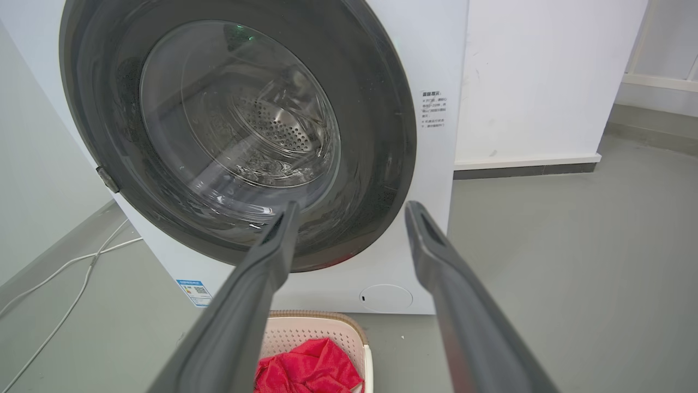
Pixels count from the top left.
As far as I can tell, point column 233, row 216 is 47.5 cm from the camera.
Of point column 142, row 303 and point column 505, row 176, the camera is farther from point column 505, row 176.
The 3D distance between point column 233, row 216 and point column 493, row 94 comes to 85.4 cm.
The range from the camera to point column 89, row 379 is 61.5 cm.
Point column 493, row 94 lies at roughly 85.7 cm from the camera.
The depth of point column 131, row 350 is 66.9 cm.
